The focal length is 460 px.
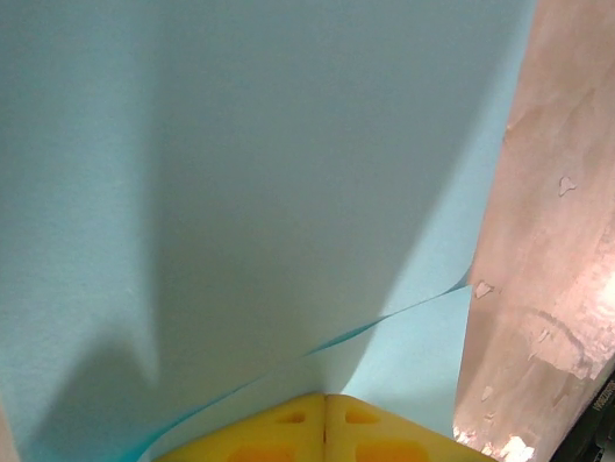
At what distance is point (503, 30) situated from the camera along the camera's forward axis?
96 millimetres

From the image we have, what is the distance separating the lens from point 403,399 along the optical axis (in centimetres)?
11.4

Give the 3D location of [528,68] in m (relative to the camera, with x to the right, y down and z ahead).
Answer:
(0.053, -0.039, 0.109)

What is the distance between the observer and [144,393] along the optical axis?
6.3cm

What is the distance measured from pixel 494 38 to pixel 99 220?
8.5cm

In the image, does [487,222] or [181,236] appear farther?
[487,222]

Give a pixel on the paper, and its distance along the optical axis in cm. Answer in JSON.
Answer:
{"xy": [247, 177], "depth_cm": 6.4}

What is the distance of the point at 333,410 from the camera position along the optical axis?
0.08 m

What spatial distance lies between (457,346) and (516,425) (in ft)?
0.39

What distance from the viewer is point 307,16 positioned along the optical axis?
0.205ft

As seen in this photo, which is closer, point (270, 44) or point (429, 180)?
point (270, 44)

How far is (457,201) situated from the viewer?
4.10 inches

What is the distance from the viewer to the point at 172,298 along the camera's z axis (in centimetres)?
6.2

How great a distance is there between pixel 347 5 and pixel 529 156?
0.08 meters

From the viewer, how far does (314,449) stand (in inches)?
2.67

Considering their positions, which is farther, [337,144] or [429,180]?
[429,180]

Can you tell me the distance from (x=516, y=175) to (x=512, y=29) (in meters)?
0.04

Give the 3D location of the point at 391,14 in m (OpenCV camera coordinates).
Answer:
(0.013, -0.034, 0.073)
